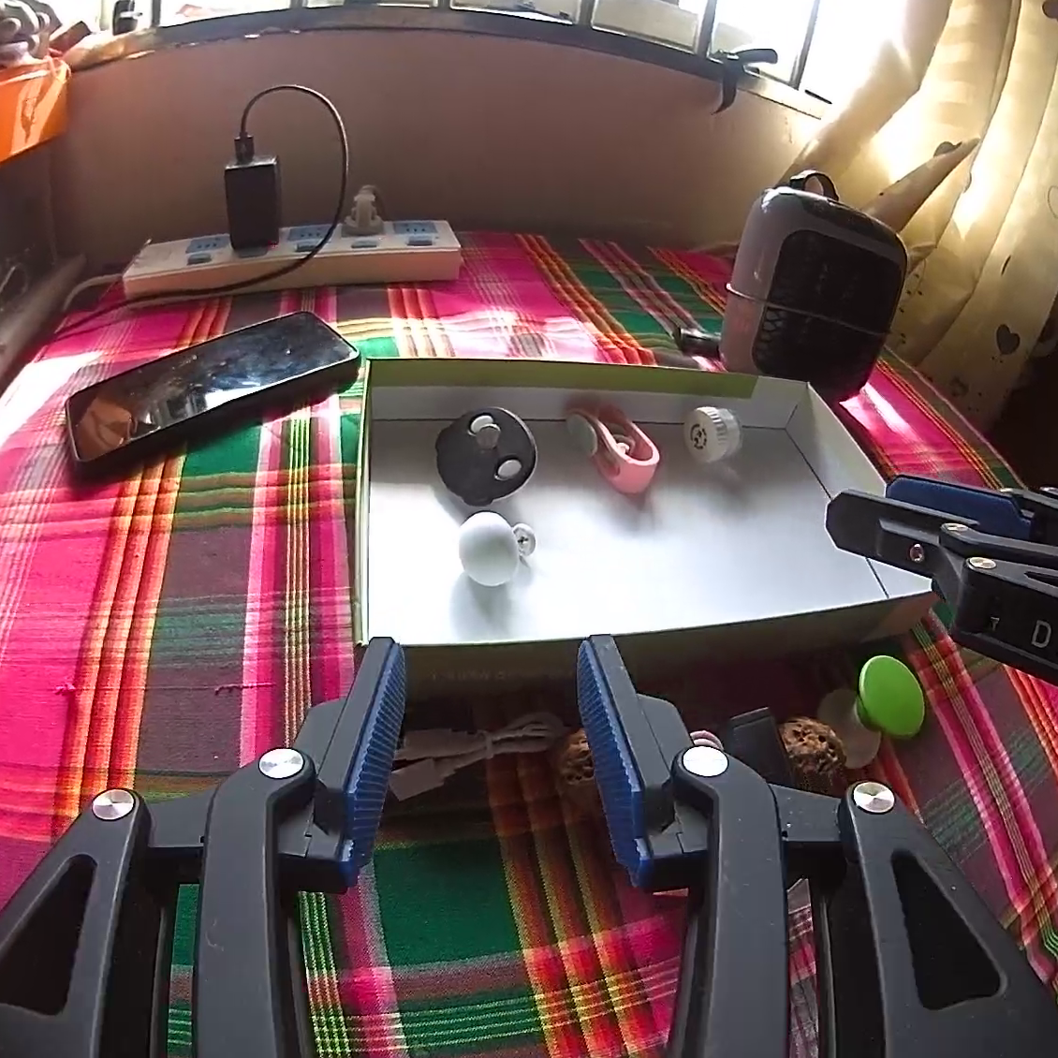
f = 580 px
If the photo is rotated 180 degrees, on which side of the green knob at (891, 703) does the small white round-headed knob at (491, 547) appear, right or left? right
If a robot used the small white round-headed knob at (491, 547)'s position as its estimate of where the green knob at (891, 703) is, which way would that estimate be off in the image, right or left? left
